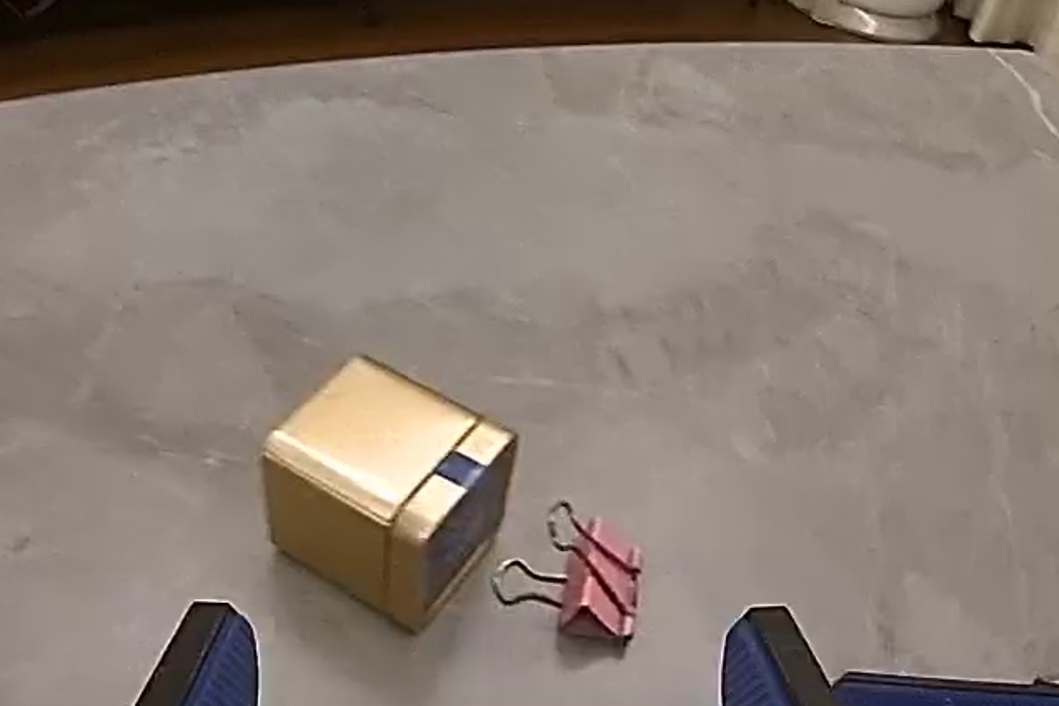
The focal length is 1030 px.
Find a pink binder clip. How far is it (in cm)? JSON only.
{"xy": [603, 571], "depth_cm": 28.1}
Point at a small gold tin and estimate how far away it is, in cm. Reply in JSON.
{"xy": [382, 482], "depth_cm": 25.1}
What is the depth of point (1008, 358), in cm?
39.1
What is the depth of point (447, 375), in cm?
34.9
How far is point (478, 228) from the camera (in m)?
0.412
